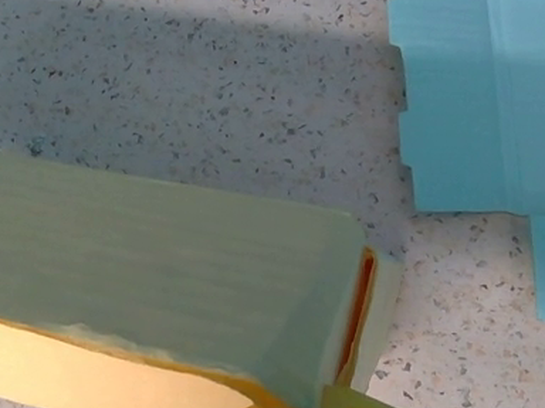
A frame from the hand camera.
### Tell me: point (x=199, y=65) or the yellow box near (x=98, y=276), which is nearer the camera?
The yellow box near (x=98, y=276) sits closer.

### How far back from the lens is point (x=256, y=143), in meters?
Depth: 0.222 meters.

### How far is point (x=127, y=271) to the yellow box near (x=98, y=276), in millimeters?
My estimate is 5 millimeters.

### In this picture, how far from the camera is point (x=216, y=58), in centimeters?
Close to 23.0 centimeters.

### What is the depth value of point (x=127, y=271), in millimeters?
Around 94 millimeters.

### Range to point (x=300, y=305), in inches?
3.4 inches or so.

